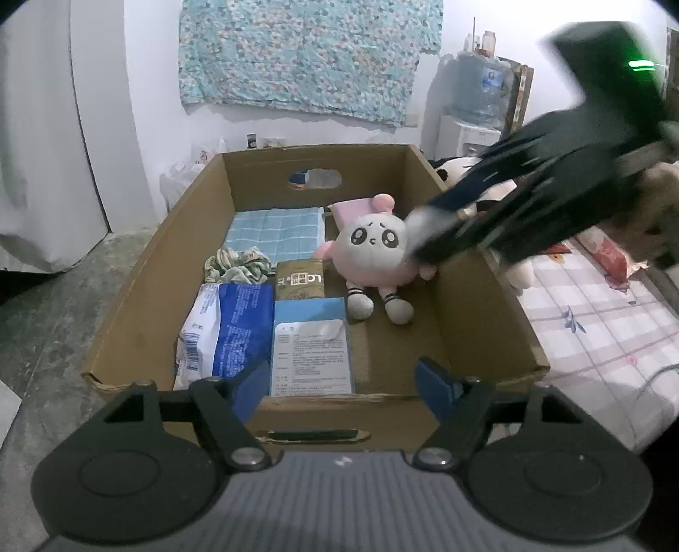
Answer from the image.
What distance is the surface at (143, 305) from the camera at? Reply in plain English.
Approximately 19.0 centimeters.
What distance is the surface at (169, 267) from the camera at? Reply in plain English.
Approximately 23.6 centimeters.
What distance is the surface at (260, 258) from the camera at? Reply in plain English.
Approximately 31.3 centimeters.
